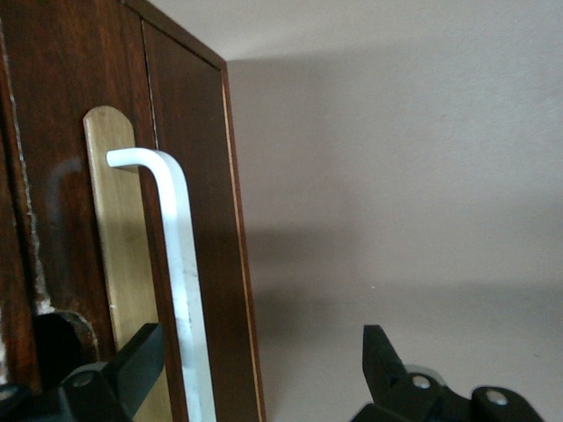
Prompt: does the gripper need to shift right to line up with the white handle located at (163, 166)
Reply YES or NO.
Response: NO.

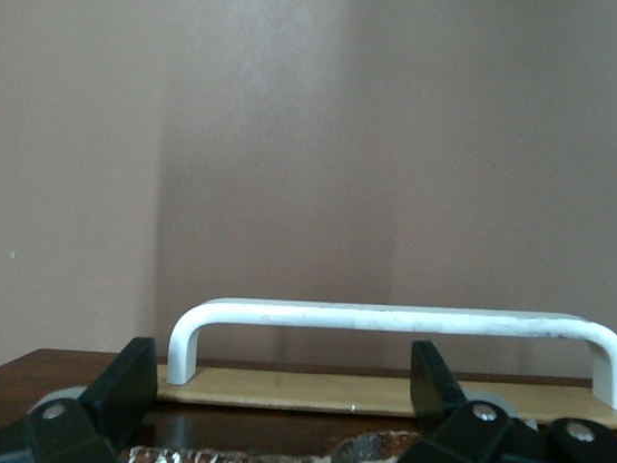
Prompt: does the gripper need to shift right to line up with the white handle located at (614, 373)
Reply YES or NO.
Response: YES.

